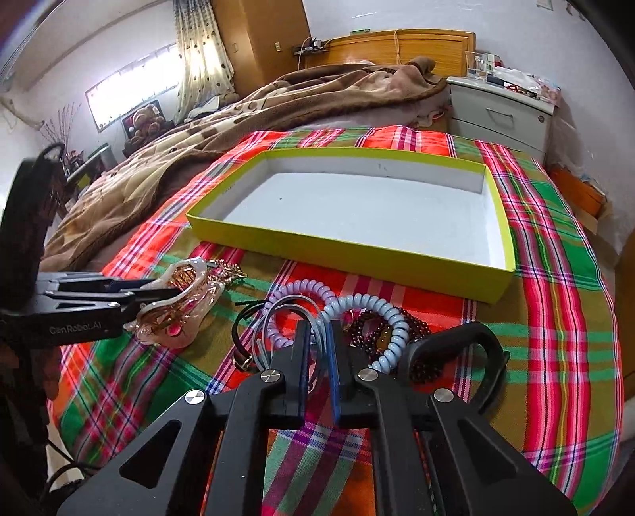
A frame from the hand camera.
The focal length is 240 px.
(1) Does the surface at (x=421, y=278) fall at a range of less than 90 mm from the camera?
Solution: No
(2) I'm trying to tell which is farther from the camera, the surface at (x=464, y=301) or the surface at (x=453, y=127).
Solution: surface at (x=453, y=127)
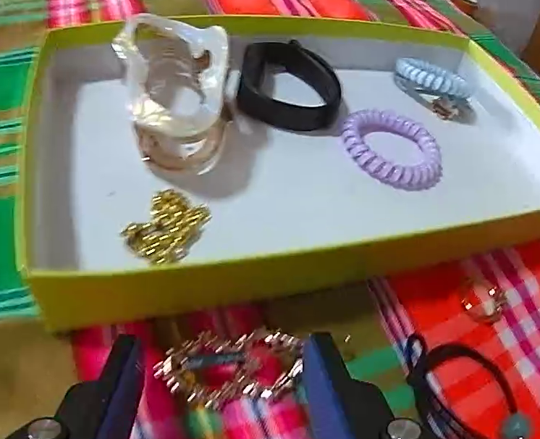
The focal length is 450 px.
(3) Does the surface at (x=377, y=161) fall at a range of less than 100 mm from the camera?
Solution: No
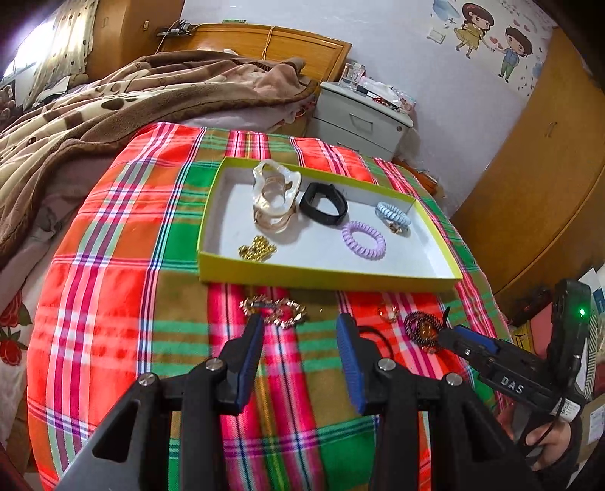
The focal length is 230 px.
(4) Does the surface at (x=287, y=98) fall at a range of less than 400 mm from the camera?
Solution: No
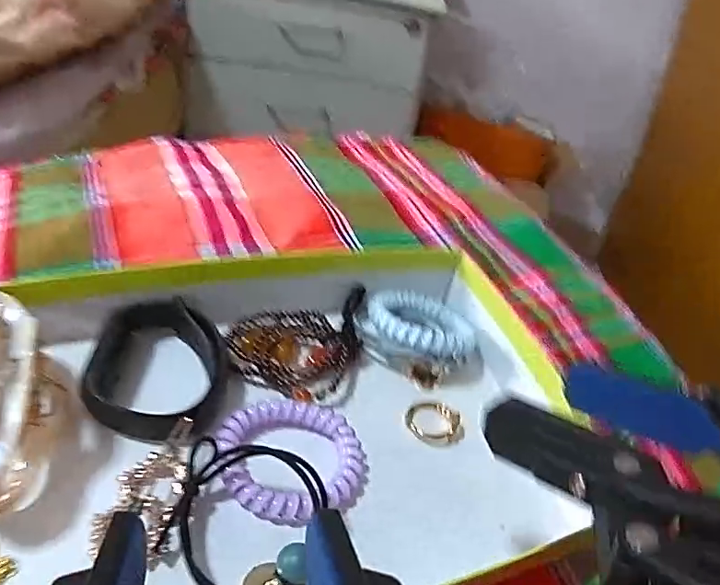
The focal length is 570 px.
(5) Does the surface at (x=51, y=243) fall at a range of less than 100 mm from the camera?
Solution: No
